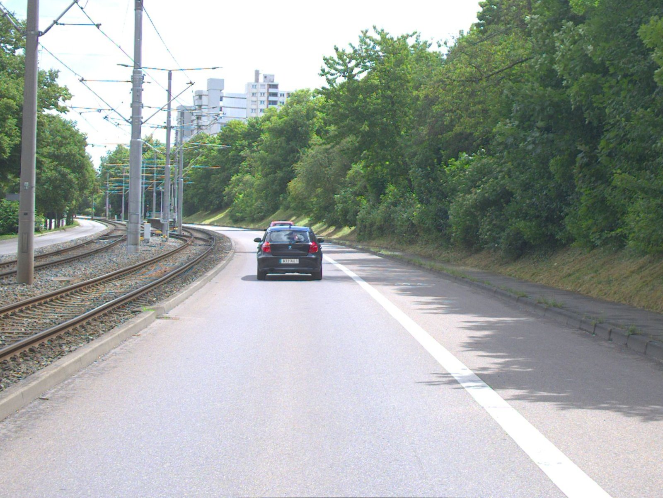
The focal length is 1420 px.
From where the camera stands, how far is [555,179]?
122 feet

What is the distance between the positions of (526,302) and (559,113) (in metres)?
7.16

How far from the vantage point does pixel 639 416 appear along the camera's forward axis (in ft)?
37.7

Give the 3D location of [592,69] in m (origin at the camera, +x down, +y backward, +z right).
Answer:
(-3.90, -31.14, 5.73)

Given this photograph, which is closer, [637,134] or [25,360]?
[25,360]

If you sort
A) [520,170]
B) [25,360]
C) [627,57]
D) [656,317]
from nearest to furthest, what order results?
[25,360] < [656,317] < [627,57] < [520,170]

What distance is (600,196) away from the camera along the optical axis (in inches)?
1231

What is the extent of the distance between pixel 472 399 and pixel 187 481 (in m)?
4.60

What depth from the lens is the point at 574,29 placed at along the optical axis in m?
33.2

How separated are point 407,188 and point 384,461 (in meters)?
64.1

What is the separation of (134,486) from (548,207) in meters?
29.5

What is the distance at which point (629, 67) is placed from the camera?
27.6 meters

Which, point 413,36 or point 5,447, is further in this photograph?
point 413,36

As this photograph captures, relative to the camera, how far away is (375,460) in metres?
9.32

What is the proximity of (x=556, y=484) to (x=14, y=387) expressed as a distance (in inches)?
234

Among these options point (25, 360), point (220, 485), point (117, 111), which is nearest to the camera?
point (220, 485)

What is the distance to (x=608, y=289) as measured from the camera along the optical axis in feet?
91.4

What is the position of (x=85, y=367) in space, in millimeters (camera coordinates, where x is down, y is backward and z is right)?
(1176, -14286, -2467)

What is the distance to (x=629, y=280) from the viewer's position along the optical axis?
27851mm

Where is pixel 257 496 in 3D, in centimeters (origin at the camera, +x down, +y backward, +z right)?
(139, -805, -42)

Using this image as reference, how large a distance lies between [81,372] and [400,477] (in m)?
6.06

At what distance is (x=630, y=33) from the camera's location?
90.2 ft

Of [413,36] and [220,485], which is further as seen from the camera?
[413,36]
